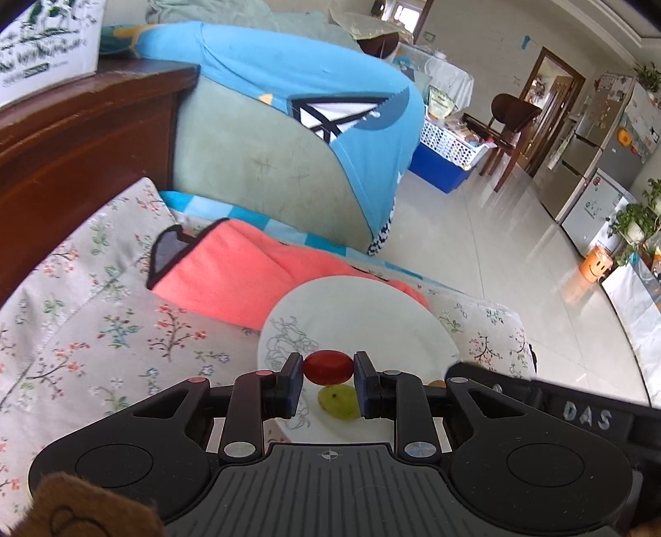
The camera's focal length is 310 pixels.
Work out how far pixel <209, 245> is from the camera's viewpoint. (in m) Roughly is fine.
Roughly 0.27 m.

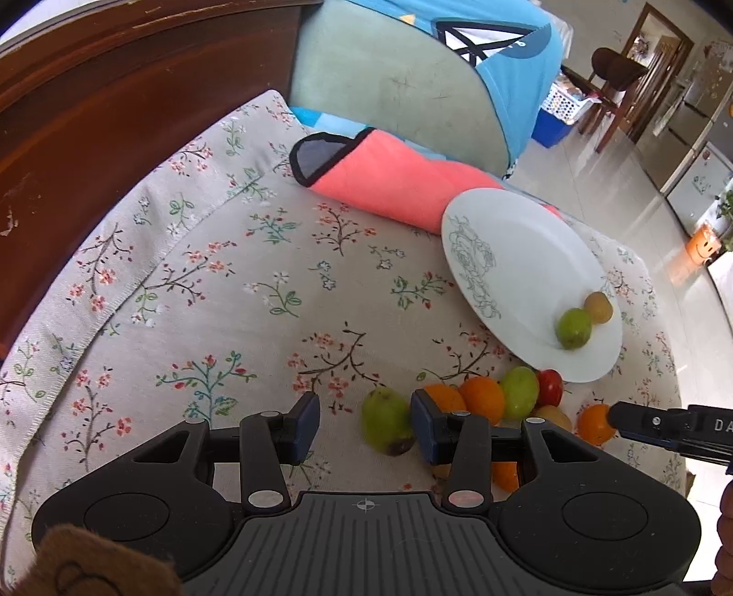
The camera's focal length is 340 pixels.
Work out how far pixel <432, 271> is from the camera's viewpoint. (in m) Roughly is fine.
Roughly 0.26 m.

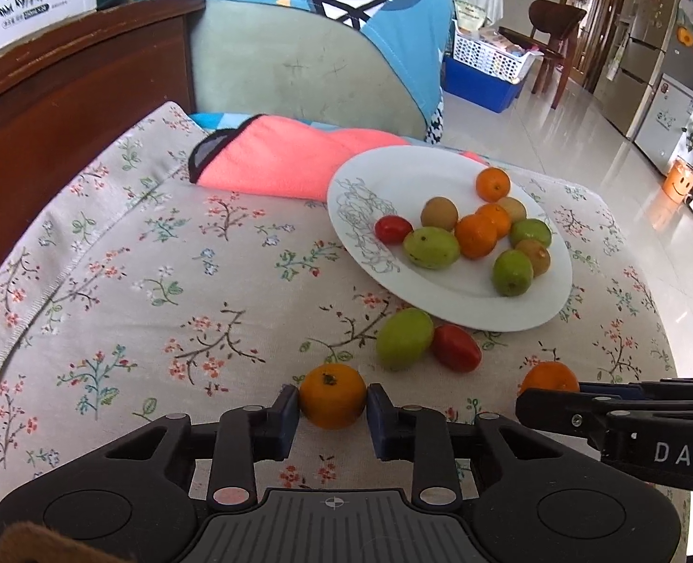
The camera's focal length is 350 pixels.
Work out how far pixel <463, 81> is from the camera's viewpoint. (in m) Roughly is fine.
Roughly 1.49 m.

